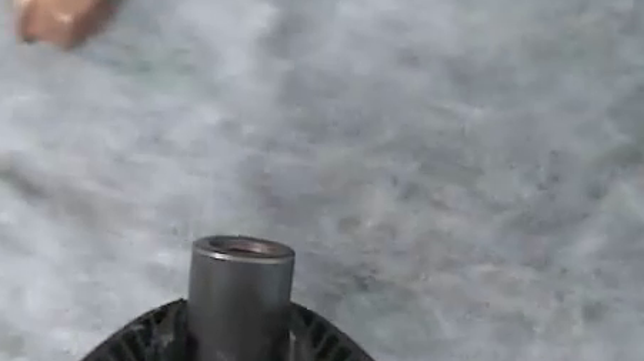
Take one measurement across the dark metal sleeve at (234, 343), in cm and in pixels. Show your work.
Actual size ~ 1.6 cm
Edge pixels: (187, 339), (277, 347)
Size in the image = sqrt((277 - 187)**2 + (347 - 339)**2) = 90 px
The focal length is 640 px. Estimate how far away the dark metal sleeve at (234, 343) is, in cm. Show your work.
Distance from the camera = focal length * actual size / size in the image = 640 * 1.6 / 90 = 11.4 cm
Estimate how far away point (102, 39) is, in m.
0.126
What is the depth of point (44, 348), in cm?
14.1
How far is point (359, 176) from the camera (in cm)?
13.1
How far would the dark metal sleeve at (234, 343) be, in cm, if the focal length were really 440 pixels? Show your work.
Distance from the camera = focal length * actual size / size in the image = 440 * 1.6 / 90 = 7.8 cm
